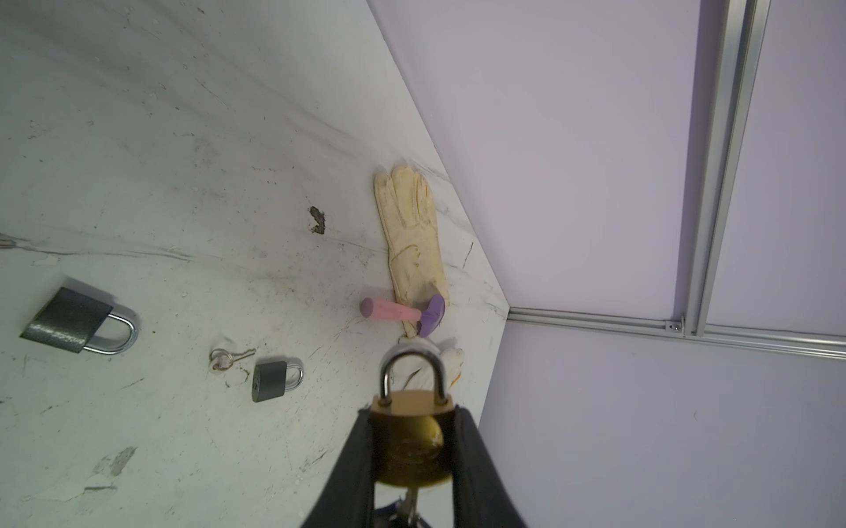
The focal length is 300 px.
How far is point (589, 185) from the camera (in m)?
0.50
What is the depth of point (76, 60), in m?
0.20
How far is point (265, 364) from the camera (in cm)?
29.2
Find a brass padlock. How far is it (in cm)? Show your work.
Position in the image: (410, 415)
Edges: (370, 411), (453, 415)
Span in the image = √((453 - 370)² + (415 - 411)²) = 83 px
Real span ≈ 2.5 cm
Depth = focal length · real span / span in the image = 300 · 2.5 / 83 = 9.0 cm
